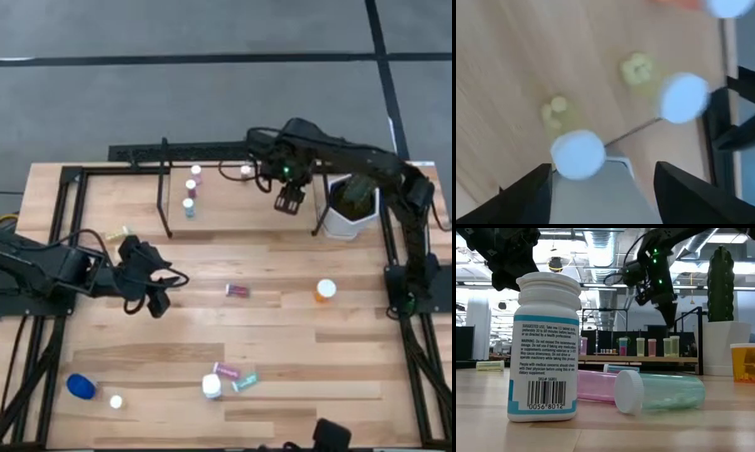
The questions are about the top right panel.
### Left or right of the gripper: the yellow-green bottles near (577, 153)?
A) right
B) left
B

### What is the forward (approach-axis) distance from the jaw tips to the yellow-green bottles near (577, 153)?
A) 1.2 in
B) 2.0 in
A

